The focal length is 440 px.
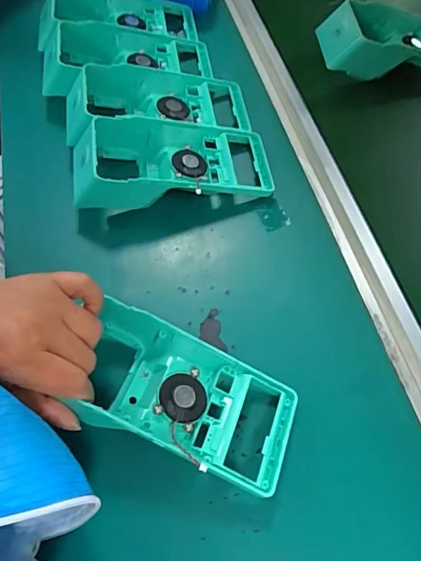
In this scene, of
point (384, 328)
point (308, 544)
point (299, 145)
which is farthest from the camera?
point (299, 145)

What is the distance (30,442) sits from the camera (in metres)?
0.229

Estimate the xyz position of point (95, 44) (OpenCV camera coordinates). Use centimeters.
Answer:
(-13.5, -27.7, 50.9)

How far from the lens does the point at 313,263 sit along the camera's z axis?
397 mm

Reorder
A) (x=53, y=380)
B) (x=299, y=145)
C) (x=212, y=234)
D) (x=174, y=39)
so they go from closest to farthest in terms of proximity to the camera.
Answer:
1. (x=53, y=380)
2. (x=212, y=234)
3. (x=299, y=145)
4. (x=174, y=39)

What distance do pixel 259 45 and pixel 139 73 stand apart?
18.7cm

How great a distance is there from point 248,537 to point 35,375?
0.178 m

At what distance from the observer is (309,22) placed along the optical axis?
0.825 meters

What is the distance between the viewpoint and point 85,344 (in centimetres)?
28.8

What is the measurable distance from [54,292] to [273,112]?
0.356 m

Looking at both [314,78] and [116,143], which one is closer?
[116,143]

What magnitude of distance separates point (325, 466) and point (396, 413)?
0.228 feet

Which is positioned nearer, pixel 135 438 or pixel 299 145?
pixel 135 438

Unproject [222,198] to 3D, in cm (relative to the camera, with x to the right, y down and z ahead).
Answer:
(1.1, -7.9, 42.5)

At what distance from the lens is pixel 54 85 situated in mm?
457

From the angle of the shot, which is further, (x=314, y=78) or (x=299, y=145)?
(x=314, y=78)

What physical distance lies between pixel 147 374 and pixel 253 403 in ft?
0.275

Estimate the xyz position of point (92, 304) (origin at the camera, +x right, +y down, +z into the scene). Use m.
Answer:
(-0.081, 0.016, 0.299)

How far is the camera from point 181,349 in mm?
332

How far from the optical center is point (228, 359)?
32.7 cm

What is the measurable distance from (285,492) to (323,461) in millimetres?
37

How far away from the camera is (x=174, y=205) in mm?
434

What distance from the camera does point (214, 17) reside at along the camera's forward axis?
554 millimetres
